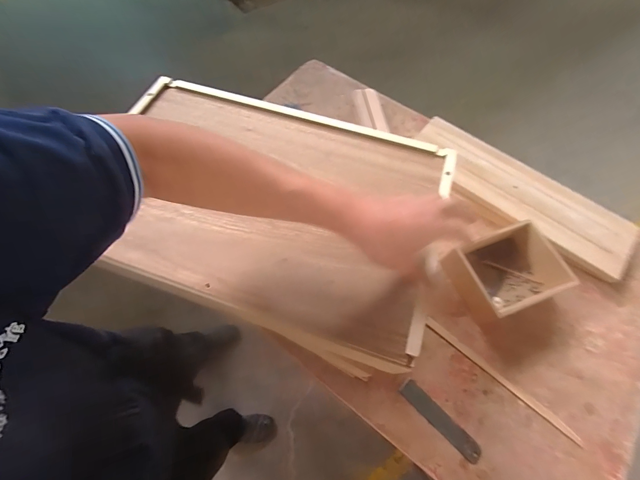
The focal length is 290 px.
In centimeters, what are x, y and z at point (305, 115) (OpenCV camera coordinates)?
(-2.6, -22.9, 54.2)

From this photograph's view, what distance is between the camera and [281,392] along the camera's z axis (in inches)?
46.52

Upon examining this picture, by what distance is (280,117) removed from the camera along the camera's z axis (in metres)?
0.545

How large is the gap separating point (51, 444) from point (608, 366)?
94.4 centimetres

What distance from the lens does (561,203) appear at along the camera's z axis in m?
0.760

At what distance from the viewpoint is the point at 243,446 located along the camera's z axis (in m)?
1.193

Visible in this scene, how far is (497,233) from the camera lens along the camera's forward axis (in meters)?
0.683

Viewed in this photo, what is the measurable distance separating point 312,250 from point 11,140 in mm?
311

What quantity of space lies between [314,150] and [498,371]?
0.596 meters

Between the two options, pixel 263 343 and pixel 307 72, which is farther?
pixel 263 343

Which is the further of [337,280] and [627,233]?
[627,233]

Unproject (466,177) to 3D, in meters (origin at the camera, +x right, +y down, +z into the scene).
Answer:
(0.387, -0.165, 0.779)

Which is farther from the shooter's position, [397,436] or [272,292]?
[397,436]

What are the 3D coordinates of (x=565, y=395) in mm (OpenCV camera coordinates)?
(508, 323, 610)

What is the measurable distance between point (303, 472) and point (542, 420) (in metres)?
1.063

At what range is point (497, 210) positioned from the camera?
750 mm

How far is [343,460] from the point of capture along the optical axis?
1.265 meters

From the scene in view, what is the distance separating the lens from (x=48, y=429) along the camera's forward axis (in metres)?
0.254

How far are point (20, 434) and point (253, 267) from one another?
0.848 feet

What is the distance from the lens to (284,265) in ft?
1.355

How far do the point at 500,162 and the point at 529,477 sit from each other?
2.343 ft

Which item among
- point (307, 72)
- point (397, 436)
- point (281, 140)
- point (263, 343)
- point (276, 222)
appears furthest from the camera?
point (263, 343)

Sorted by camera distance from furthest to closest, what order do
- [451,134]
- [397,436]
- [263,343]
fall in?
1. [263,343]
2. [451,134]
3. [397,436]
